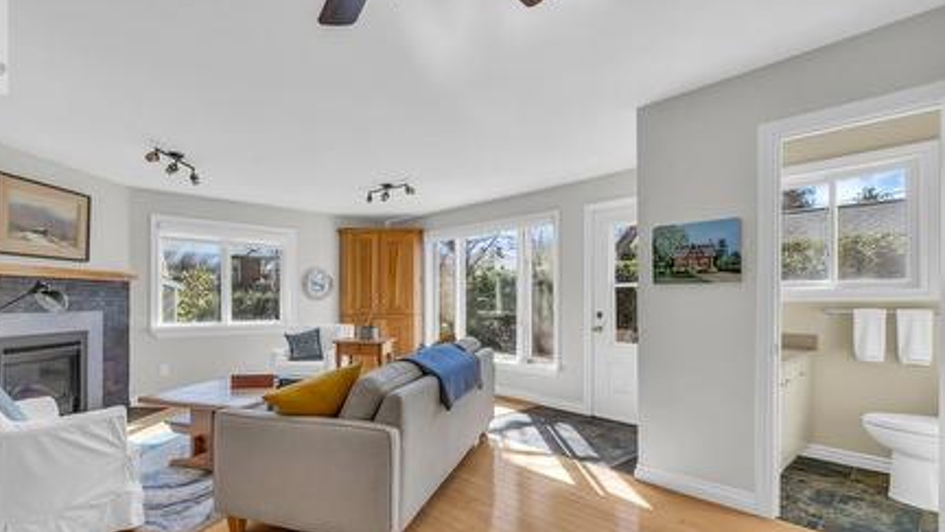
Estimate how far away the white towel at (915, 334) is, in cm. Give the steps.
Edges: (915, 308), (915, 365)
Physical size: about 35.4 cm
Apparent size = 365 - 308 = 57 px
Focal length: about 440 px
Depth = focal length * physical size / apparent size = 440 * 35.4 / 57 = 273.3 cm
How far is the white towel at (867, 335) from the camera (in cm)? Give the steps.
Edges: (870, 308), (870, 362)
Physical size: about 35.8 cm
Apparent size = 362 - 308 = 54 px
Depth = focal length * physical size / apparent size = 440 * 35.8 / 54 = 291.7 cm
